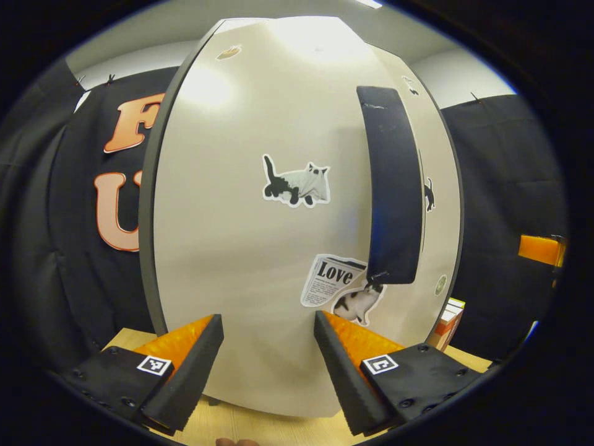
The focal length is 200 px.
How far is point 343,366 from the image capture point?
0.073 meters

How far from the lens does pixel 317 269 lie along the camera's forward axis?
151 millimetres

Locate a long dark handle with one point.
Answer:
[393,186]

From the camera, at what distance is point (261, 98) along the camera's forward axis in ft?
0.484

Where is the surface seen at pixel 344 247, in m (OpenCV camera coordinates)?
(0.039, 0.022, 0.156)

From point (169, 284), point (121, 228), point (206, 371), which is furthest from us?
point (121, 228)

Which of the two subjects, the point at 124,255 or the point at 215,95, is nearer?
the point at 215,95

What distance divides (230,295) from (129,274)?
660mm

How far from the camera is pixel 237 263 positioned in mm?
141

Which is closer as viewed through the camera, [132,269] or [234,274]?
[234,274]

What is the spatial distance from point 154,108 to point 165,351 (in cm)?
85.4

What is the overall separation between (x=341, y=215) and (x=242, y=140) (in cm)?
10.5

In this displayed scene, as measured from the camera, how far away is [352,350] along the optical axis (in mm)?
87

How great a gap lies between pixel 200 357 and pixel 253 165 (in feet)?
0.504

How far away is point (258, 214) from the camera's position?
0.144m

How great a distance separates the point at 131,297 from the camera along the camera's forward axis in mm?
501

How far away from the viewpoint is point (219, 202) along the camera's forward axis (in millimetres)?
139

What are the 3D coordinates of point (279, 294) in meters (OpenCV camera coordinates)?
(-0.013, 0.064, 0.146)
